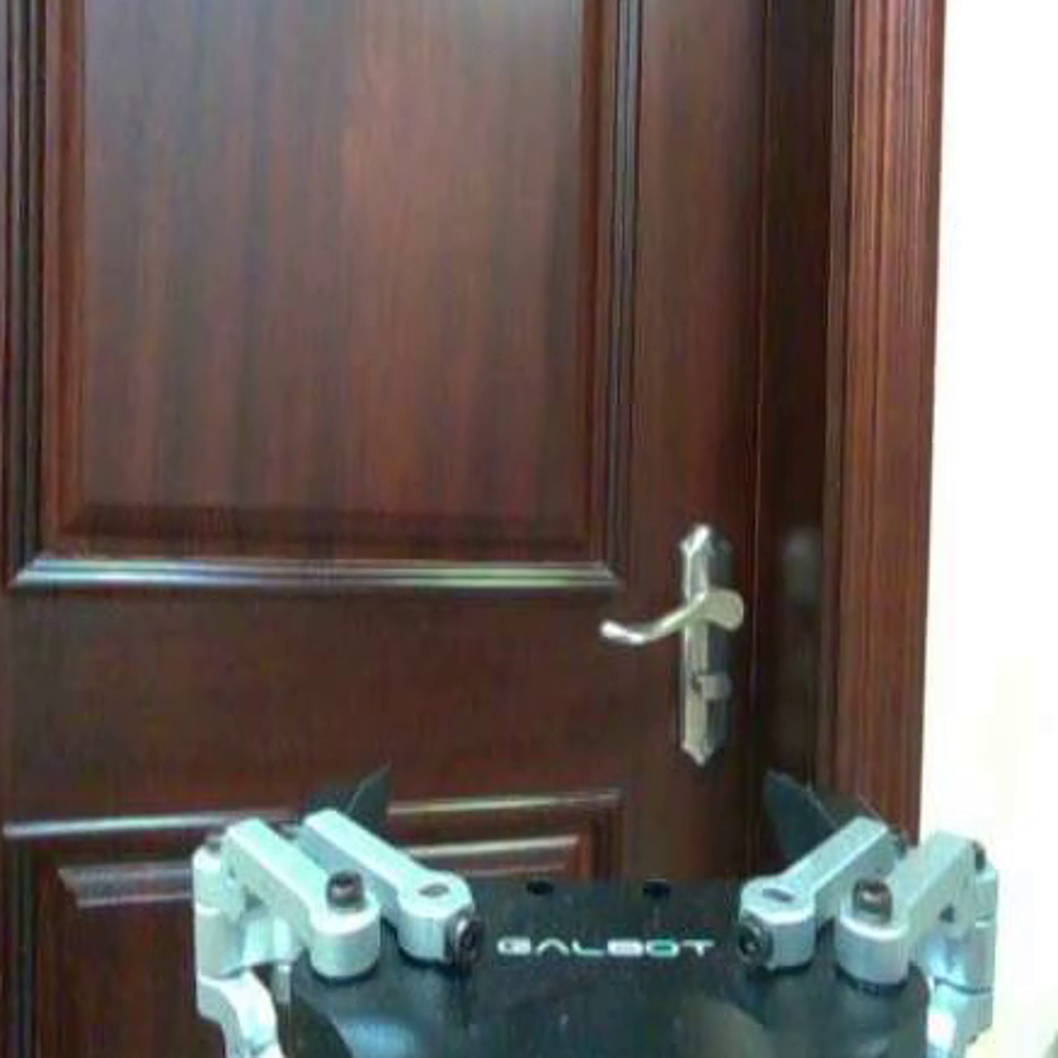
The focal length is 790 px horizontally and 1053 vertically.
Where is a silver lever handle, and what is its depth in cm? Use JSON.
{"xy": [720, 606], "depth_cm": 61.2}
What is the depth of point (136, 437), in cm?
55.5
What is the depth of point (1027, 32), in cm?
61.8
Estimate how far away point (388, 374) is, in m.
0.596
